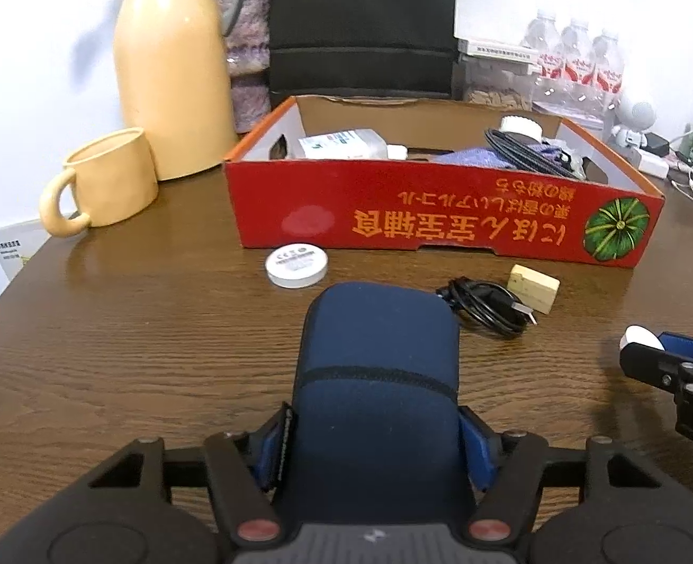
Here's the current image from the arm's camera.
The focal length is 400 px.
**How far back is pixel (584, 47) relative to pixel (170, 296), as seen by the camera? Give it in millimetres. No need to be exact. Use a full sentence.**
The camera's distance to pixel (584, 47) is greater than its distance to pixel (170, 296) by 222 mm.

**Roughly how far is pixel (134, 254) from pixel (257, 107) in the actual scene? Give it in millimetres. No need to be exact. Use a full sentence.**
Measured point to point, pixel (134, 254) and pixel (257, 107) are 340 mm apart.

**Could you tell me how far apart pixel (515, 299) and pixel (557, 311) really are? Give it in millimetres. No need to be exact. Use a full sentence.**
The straight-line distance between pixel (515, 299) and pixel (557, 311) is 36 mm.

